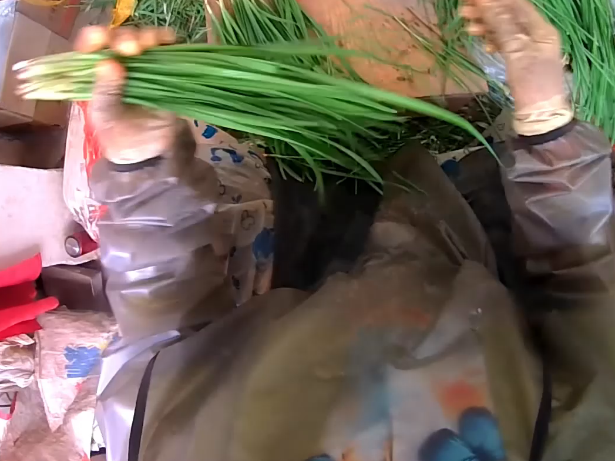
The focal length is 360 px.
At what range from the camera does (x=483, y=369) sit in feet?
0.736

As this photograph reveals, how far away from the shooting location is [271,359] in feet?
0.839

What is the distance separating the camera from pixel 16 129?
858 mm

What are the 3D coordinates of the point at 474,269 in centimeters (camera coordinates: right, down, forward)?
(16.5, 3.9, 32.6)

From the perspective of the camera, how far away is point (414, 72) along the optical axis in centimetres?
59.3

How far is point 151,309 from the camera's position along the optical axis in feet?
0.999

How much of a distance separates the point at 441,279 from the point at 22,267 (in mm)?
888

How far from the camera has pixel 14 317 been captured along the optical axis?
2.123ft

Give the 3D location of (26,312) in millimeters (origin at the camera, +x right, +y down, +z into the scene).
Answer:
(-689, 217, 679)

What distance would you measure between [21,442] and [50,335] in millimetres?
475

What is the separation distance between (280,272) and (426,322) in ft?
0.753

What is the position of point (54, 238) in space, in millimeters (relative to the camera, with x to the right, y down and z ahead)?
(-673, 29, 793)

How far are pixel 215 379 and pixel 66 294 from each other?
969mm

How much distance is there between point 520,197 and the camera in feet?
0.977

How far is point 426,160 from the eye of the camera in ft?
2.218

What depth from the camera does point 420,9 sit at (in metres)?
0.575
